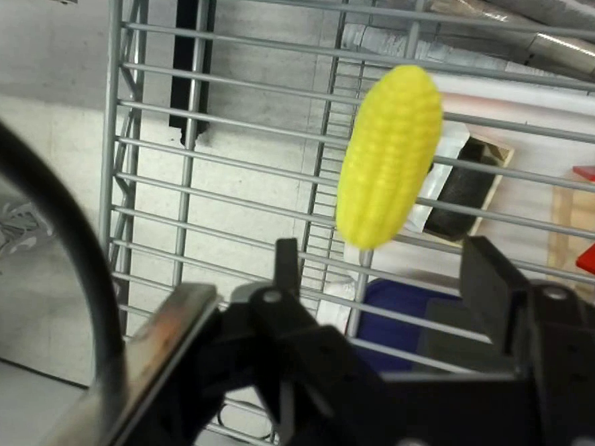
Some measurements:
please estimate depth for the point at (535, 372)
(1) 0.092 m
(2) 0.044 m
(1) 0.092 m
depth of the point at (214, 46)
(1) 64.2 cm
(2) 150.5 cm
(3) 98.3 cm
(3) 98.3 cm
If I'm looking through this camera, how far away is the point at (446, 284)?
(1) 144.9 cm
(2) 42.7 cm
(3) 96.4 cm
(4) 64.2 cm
(4) 64.2 cm
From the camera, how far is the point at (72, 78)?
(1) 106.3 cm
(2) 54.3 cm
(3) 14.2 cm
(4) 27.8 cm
(1) 106.3 cm
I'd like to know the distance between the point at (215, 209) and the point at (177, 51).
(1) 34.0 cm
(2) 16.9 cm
(1) 34.0 cm
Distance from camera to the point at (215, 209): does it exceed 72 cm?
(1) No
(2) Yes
(2) Yes
